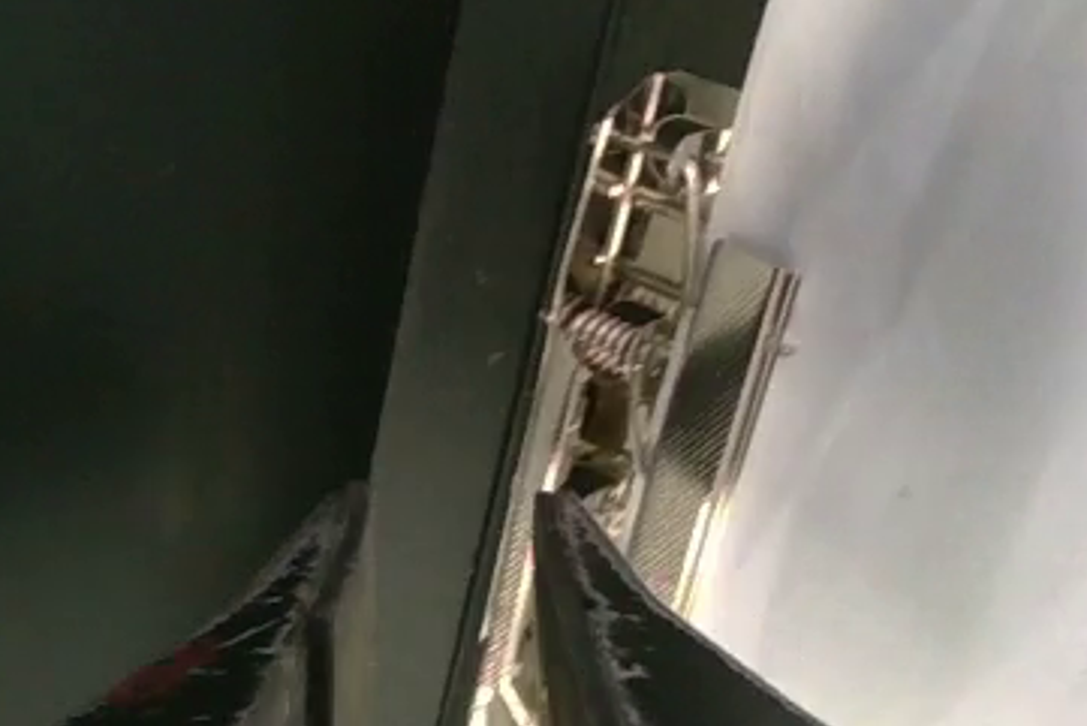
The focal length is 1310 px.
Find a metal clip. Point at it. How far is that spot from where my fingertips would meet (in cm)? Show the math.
Where the fingertips would meet: at (454, 517), depth ≈ 14.9 cm
Metal clip: at (669, 305), depth ≈ 15.5 cm
Ahead = object depth - fingertip depth = 15.5 - 14.9 = 0.6 cm
Right of the fingertips ≈ 2.5 cm
Down from the fingertips ≈ -2.4 cm
Total distance = √(ahead² + right² + down²) = √(0.6² + 2.5² + (-2.4)²) = 3.5 cm
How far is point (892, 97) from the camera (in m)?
0.140
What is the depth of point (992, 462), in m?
0.144
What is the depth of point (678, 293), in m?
0.154
